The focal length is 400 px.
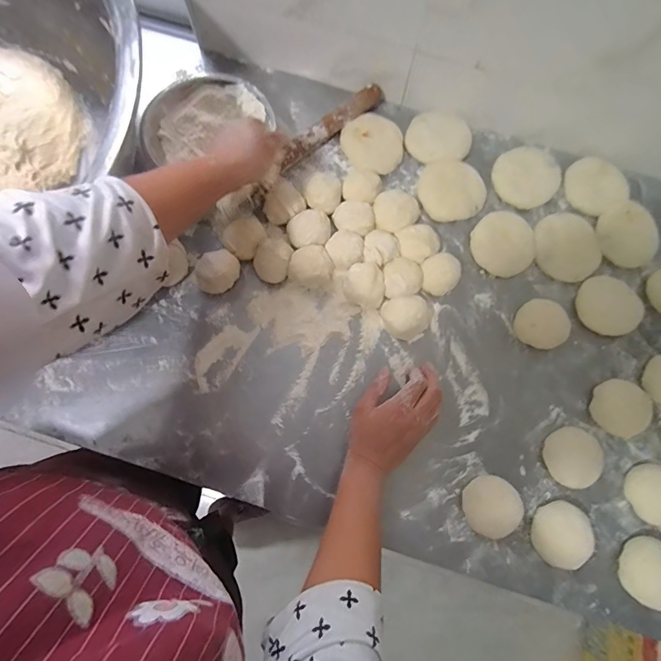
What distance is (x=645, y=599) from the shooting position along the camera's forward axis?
0.442 meters

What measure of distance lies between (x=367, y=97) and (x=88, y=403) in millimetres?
568

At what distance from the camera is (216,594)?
262 mm

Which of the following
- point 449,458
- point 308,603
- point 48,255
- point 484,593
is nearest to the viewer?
point 48,255

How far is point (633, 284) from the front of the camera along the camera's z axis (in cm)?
56.1

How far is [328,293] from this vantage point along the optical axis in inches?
21.38

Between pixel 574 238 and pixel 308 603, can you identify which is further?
pixel 574 238

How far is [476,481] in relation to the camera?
18.92 inches

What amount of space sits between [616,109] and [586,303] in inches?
9.96

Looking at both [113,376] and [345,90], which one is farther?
[345,90]

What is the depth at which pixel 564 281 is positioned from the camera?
0.552 meters

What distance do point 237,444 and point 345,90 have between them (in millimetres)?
536

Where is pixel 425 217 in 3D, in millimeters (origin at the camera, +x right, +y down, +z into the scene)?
(135, -159, 565)

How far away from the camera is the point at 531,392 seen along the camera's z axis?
0.520 meters

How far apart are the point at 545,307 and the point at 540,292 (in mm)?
51

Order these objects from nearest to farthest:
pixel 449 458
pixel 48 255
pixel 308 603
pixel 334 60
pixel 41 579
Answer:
pixel 41 579, pixel 48 255, pixel 308 603, pixel 449 458, pixel 334 60

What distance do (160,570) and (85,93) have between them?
0.660 meters

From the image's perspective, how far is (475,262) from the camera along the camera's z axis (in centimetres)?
55.5

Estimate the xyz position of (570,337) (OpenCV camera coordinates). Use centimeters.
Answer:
(32.2, 0.9, 53.9)

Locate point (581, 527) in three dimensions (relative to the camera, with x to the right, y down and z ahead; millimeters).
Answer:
(285, 224, 455)

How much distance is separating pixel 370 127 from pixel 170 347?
420mm

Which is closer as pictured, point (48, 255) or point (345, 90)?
point (48, 255)

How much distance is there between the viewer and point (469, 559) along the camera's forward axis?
1.566ft
